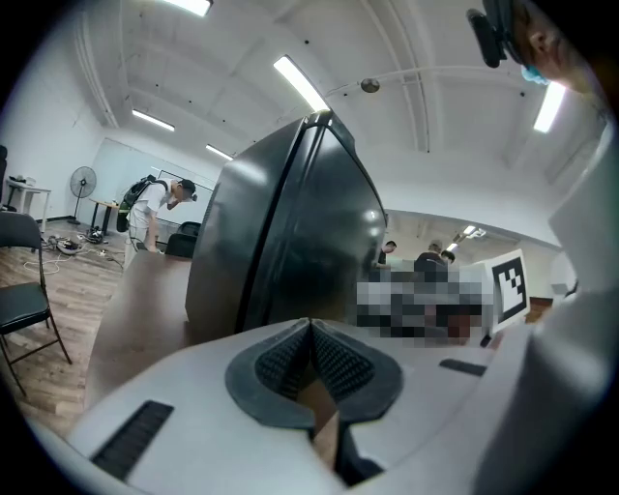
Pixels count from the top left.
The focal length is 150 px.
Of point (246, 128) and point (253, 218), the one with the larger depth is point (246, 128).
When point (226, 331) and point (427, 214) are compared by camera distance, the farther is point (427, 214).
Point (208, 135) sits 11 feet from the camera.
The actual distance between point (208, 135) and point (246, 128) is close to 4 feet.
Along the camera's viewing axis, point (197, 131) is 10 feet out.
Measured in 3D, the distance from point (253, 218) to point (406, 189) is 10 feet.
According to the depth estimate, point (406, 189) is 7 feet from the camera.
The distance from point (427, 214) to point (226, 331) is 9 feet.
